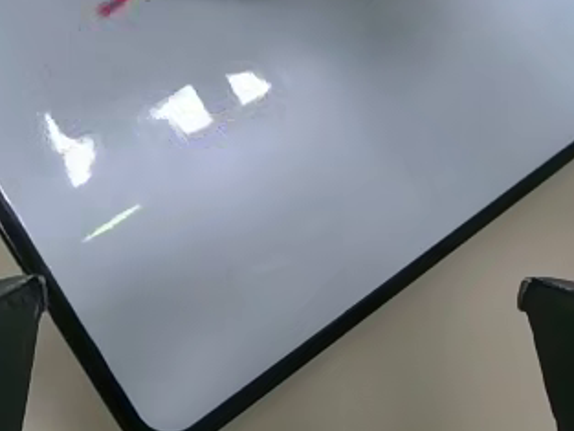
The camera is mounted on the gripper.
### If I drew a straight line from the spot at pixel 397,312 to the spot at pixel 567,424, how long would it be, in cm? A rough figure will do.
10 centimetres.

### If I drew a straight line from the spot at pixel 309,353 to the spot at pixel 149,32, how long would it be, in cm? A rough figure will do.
9 centimetres.

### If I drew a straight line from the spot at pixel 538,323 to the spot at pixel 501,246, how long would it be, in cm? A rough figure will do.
11 centimetres.

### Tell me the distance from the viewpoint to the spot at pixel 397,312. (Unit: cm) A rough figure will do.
19 centimetres.

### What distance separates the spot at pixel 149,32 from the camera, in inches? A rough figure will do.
7 inches.

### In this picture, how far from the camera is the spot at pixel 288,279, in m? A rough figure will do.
0.18 metres.

